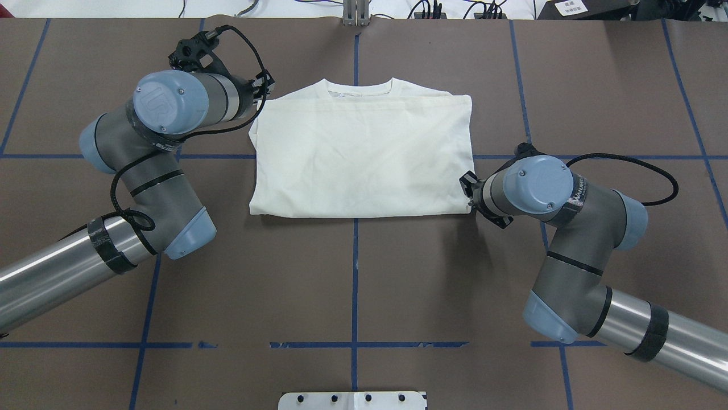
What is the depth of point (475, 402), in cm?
72.8
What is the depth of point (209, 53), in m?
0.617
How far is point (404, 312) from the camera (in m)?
0.783
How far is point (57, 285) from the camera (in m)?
0.495
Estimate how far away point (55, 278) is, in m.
0.493
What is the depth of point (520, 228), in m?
0.849
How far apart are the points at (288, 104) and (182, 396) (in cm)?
63.8
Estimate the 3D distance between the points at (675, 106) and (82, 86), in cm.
143.3
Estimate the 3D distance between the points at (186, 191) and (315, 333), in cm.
36.9
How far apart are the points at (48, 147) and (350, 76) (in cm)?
70.7
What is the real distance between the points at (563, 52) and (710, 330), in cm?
75.7
